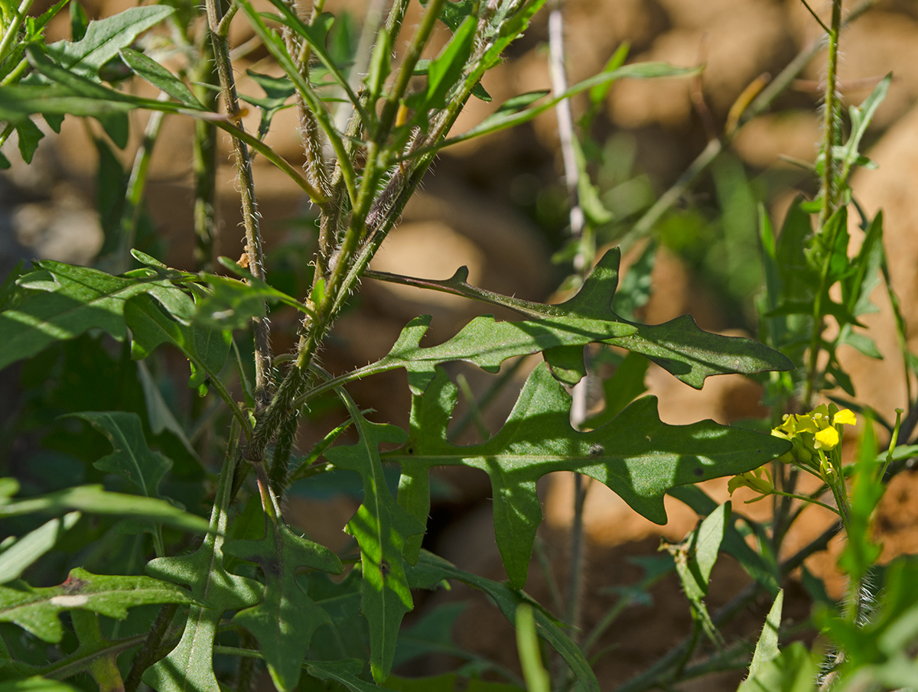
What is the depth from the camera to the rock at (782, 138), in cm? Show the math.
Opposite edges: (732, 143), (821, 135)
Actual size across the view: about 8.4 cm
Size in the image = sqrt((821 - 732)^2 + (143 - 135)^2) = 89 px
Focal length: about 2380 px
Depth = focal length * actual size / size in the image = 2380 * 8.4 / 89 = 224.6 cm
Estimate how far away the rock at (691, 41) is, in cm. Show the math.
Opposite edges: (614, 122), (785, 9)
Actual size across the view: about 18.9 cm
Size in the image = sqrt((785 - 614)^2 + (122 - 9)^2) = 205 px
Depth = focal length * actual size / size in the image = 2380 * 18.9 / 205 = 219.4 cm
